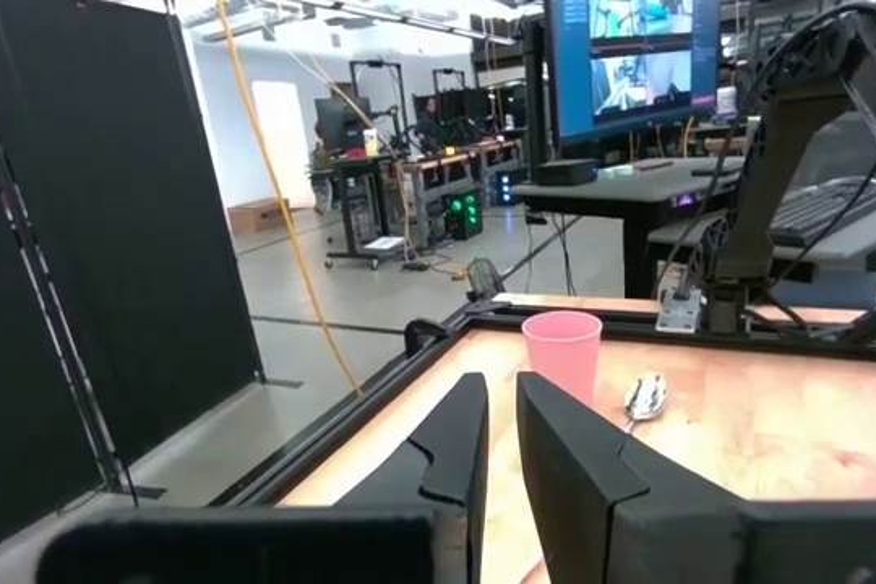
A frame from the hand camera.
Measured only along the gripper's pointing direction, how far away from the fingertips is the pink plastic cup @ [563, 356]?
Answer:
~0.38 meters.
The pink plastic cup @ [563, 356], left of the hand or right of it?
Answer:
Right.
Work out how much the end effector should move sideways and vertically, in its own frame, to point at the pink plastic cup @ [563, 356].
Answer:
Right: 0.11 meters / down: 0.18 meters.
